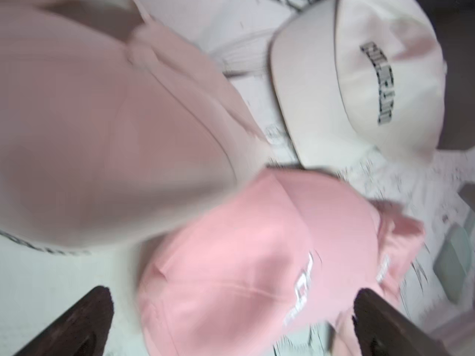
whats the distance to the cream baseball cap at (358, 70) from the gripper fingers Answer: Around 26.4 centimetres.
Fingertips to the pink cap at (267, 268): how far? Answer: Around 10.2 centimetres.
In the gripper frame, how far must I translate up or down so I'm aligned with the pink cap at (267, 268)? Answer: 6.7 centimetres down.
